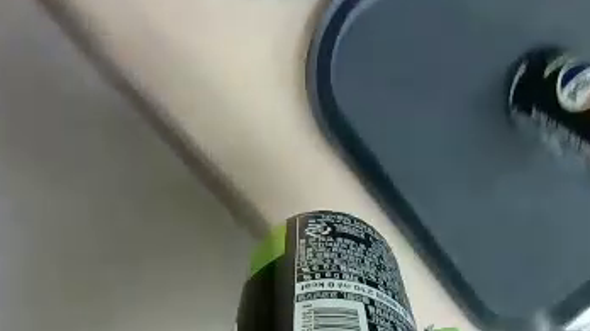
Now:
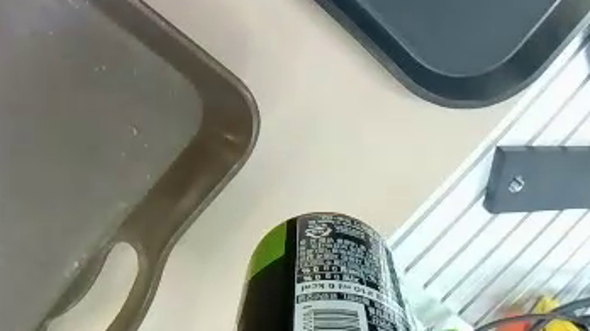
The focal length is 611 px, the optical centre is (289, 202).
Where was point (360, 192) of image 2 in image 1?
out of view
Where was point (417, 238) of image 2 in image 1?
out of view
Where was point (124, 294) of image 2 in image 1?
out of view
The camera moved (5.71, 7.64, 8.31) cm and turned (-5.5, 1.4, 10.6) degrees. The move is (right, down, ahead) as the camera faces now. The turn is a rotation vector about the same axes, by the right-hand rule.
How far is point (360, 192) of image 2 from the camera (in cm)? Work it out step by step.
Same point in image 1: out of view, so can't triangulate
Depth by eye ≈ 33.2 cm
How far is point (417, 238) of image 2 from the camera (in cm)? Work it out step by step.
Same point in image 1: out of view, so can't triangulate
Depth by eye ≈ 54.2 cm
